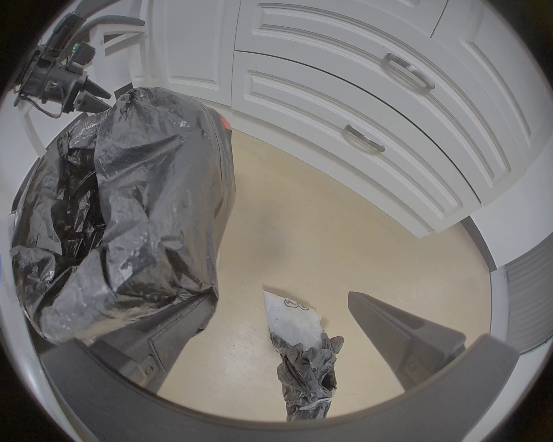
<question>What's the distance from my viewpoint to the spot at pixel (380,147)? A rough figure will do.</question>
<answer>284 mm</answer>
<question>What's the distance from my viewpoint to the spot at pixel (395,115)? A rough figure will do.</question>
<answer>221 mm</answer>
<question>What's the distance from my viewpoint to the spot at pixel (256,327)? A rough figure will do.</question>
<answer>232 mm</answer>
